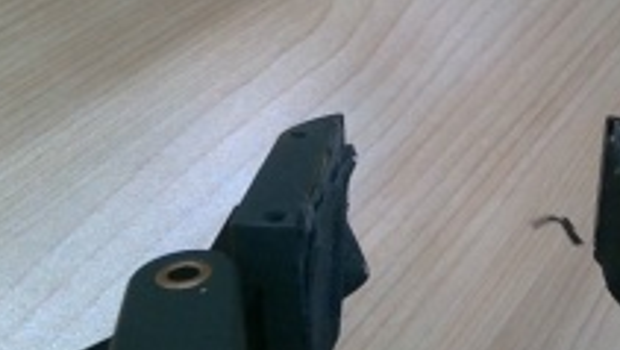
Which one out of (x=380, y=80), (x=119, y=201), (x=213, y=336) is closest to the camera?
(x=213, y=336)

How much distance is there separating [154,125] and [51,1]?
1.83 inches

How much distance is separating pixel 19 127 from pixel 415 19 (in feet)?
0.38

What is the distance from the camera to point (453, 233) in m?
0.18

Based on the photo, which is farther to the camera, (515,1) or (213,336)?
(515,1)

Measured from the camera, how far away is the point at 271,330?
0.08 metres

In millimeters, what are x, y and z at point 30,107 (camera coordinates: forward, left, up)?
(176, 70, 17)

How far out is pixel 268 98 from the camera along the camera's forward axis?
185 mm

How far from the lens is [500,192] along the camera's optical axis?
0.601 feet

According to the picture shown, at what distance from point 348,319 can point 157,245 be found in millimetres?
51

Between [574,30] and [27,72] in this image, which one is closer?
[27,72]

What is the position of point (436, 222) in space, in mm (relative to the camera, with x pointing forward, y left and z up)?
(177, -36, -13)

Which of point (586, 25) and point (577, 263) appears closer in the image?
point (577, 263)

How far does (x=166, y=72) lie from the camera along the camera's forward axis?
7.24 inches

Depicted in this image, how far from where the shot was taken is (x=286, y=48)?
191mm

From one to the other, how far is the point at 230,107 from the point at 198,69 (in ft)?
0.05

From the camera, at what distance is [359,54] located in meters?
0.19

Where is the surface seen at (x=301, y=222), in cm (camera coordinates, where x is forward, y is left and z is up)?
(7.8, 0.1, -0.6)

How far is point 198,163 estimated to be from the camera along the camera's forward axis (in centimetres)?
17.5

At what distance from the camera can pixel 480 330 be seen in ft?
0.55

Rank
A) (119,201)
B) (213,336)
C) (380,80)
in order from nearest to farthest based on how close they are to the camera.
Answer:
(213,336)
(119,201)
(380,80)

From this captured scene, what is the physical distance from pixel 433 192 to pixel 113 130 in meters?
0.09

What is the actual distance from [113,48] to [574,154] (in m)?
0.14
